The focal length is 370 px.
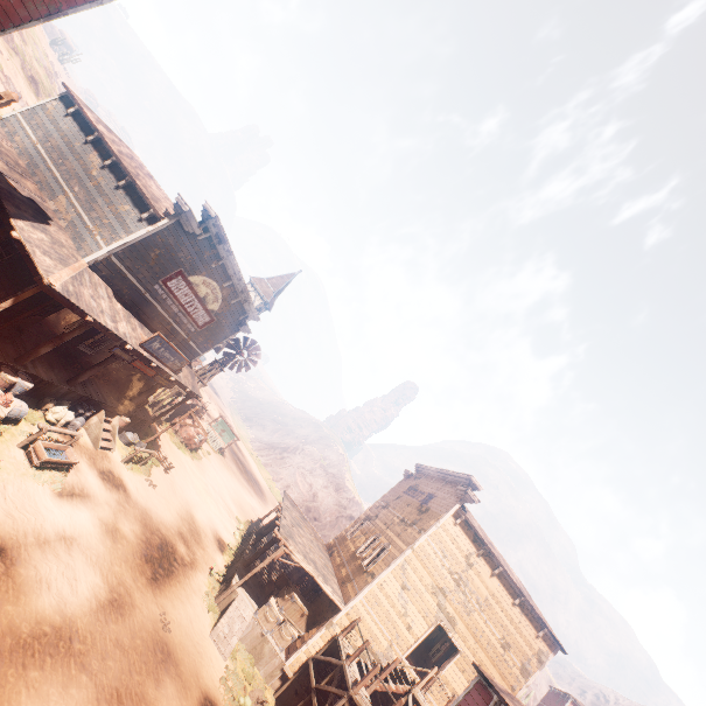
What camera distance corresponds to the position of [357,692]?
12799mm

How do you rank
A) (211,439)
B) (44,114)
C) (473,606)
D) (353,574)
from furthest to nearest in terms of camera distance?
(211,439)
(353,574)
(473,606)
(44,114)

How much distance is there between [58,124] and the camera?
14.5 m

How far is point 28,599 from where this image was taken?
8223 mm

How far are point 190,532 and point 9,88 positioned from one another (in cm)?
4686

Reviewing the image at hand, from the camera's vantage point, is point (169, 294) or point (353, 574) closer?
point (169, 294)

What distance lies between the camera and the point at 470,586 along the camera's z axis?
17832 millimetres

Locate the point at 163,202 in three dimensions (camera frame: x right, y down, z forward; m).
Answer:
(-7.46, -5.94, 14.65)

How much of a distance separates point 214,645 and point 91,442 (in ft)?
29.7

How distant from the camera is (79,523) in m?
11.3

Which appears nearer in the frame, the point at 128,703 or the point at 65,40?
the point at 128,703

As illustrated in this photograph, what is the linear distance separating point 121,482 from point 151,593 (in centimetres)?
485

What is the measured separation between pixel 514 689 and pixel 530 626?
106 inches

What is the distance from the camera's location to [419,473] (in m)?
27.0

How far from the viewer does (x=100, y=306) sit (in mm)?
12295

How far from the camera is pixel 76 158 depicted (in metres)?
13.9

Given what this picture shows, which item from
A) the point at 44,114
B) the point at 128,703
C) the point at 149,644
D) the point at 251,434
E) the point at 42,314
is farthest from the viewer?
the point at 251,434

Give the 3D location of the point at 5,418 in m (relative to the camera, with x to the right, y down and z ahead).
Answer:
(-10.13, 1.89, 10.89)

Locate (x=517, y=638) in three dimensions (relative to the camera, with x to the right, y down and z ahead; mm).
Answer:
(7711, 13414, 17664)

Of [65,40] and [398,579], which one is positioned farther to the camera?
[65,40]

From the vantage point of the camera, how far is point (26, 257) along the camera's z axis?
10145 millimetres

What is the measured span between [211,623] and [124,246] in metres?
14.6

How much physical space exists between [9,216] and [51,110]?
780 cm
